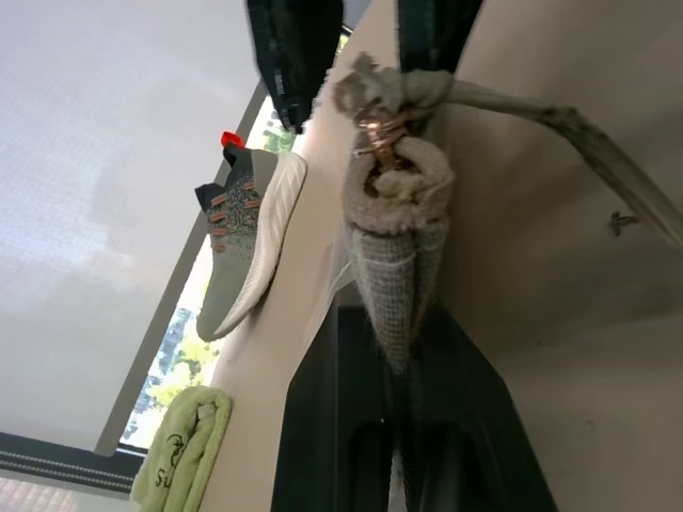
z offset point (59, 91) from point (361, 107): 0.59 metres
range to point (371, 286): 0.06 metres
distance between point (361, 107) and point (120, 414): 0.70 metres
